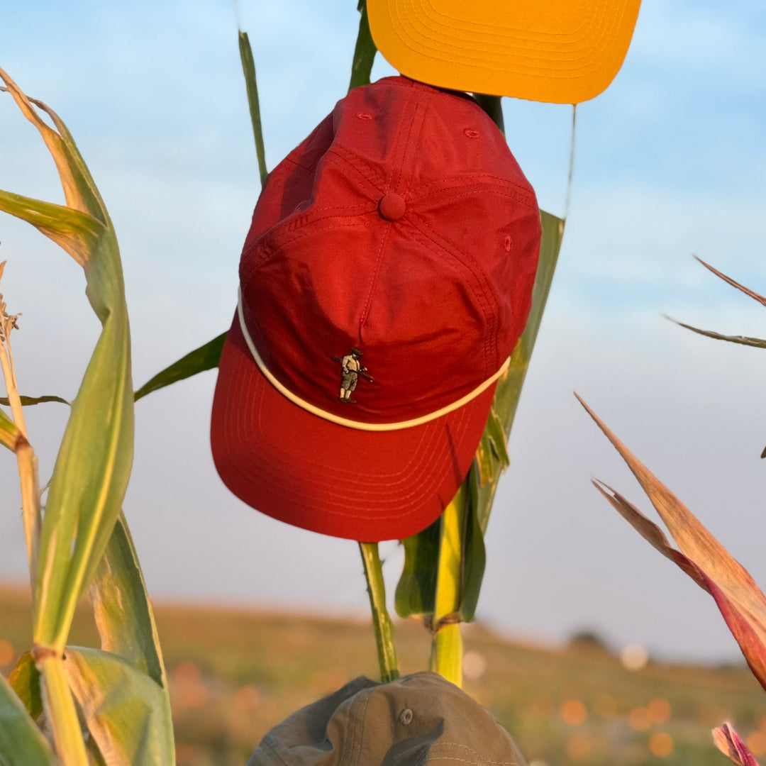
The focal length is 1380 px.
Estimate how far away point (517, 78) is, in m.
0.785
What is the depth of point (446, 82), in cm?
78.9
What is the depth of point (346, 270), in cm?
76.2
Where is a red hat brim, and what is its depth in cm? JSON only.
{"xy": [335, 459], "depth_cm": 83.4}
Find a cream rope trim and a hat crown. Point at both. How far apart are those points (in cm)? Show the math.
Cream rope trim: at (347, 420), depth ≈ 82.7 cm
Hat crown: at (396, 258), depth ≈ 76.5 cm
Difference across the image ≈ 9.6 cm
Depth difference = 82.7 − 76.5 = 6.2 cm
Distance = √(difference across the image² + depth difference²) = √(9.6² + 6.2²) = 11.4 cm
